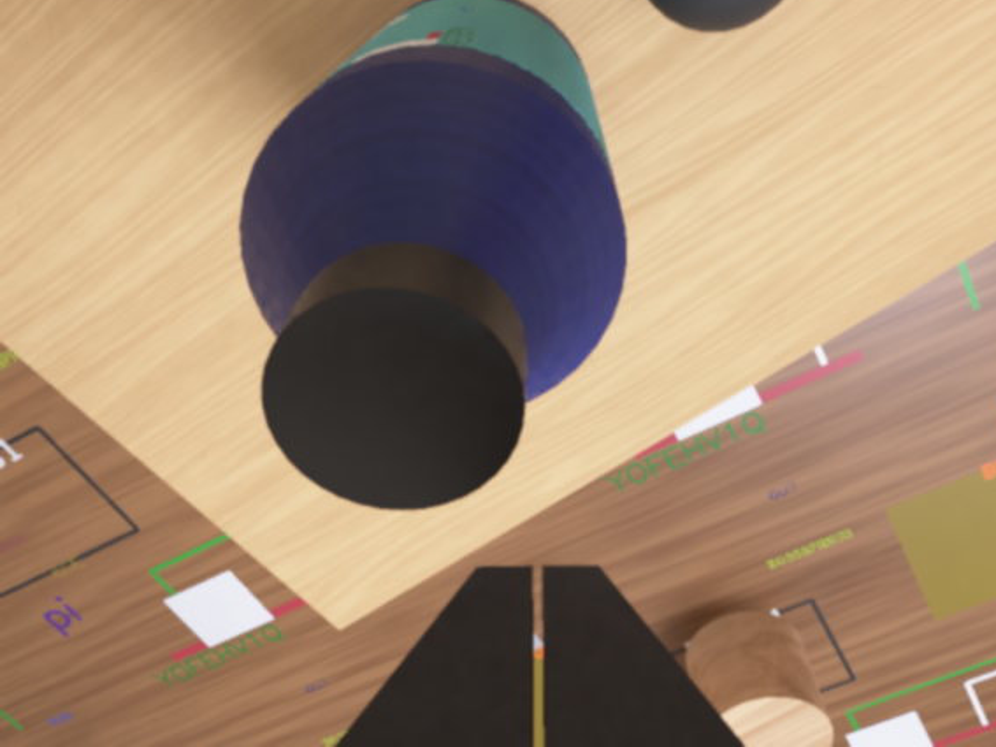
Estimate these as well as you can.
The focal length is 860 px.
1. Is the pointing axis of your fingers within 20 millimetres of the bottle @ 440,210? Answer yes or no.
No
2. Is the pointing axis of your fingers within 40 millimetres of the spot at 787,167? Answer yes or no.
No
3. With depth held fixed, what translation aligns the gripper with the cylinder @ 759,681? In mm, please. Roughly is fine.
The horizontal and vertical correction to target the cylinder @ 759,681 is 72 millimetres right and 160 millimetres down.
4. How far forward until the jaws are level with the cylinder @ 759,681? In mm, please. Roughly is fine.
The remaining forward travel before the fingers are even with the cylinder @ 759,681 is 121 millimetres.
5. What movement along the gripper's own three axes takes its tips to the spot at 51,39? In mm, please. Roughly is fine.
In gripper coordinates, the offset from the fingertips to the spot at 51,39 is 121 millimetres left, 39 millimetres up and 152 millimetres forward.
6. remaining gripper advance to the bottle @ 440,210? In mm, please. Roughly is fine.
Ignoring sideways offset, the bottle @ 440,210 is ahead of the fingertips along the gripper's pointing direction by 29 millimetres.
